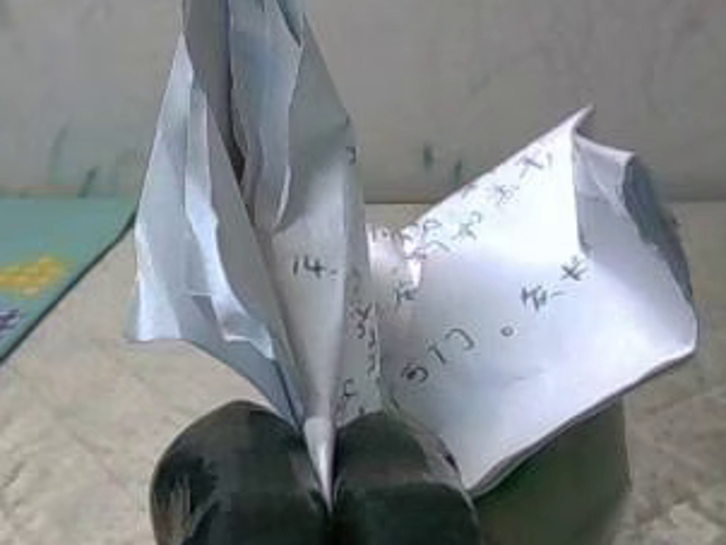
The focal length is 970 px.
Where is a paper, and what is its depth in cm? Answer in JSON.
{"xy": [501, 318], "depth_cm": 12.9}
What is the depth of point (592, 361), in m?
0.120
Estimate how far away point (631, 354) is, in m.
0.118
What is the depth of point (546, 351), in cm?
12.4
